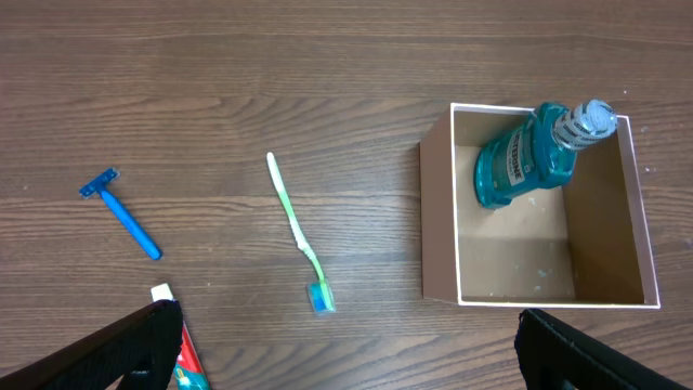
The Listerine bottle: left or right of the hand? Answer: Right.
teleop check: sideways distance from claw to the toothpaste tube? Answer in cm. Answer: 15.3 centimeters left.
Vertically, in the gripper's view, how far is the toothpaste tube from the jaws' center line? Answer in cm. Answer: 23.0 centimeters down.
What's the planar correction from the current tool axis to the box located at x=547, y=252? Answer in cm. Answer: 23.7 centimeters right / 17.1 centimeters down.
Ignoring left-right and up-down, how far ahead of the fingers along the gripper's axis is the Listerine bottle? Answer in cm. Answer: 22.4 centimeters.
